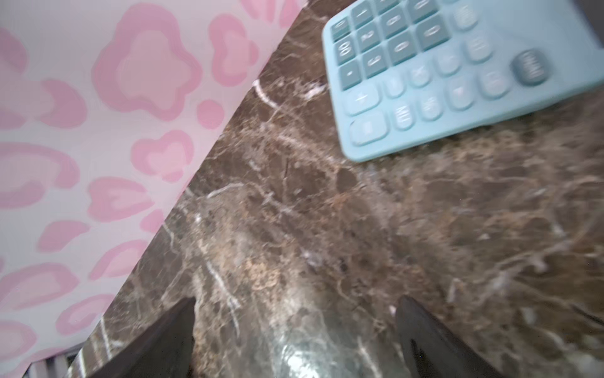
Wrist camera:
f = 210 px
the calculator at (441,82) left/right from fingers:
Right 0.082 meters.
TCP to the calculator at (441,82) along tool axis:
0.067 meters.
Up or down in image to aim the gripper at the calculator at (441,82):
Up.
